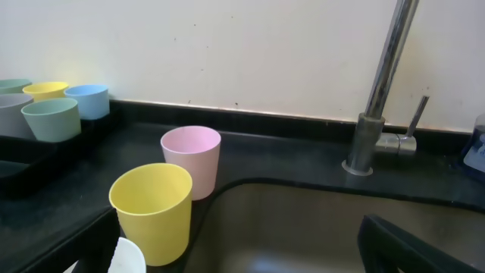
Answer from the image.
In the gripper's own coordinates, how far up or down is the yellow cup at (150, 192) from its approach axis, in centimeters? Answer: down 10.6 centimetres
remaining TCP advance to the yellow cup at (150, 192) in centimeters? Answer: about 13.6 centimetres
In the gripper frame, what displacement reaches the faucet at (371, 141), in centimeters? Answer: right 19.3 centimetres / down 10.7 centimetres / forward 25.9 centimetres
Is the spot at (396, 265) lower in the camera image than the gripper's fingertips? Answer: yes
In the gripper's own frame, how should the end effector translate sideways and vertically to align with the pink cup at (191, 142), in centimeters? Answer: left 7.7 centimetres / down 10.1 centimetres
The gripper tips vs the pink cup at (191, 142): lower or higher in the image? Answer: lower
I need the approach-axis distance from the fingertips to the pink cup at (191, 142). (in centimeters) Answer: about 23.8 centimetres
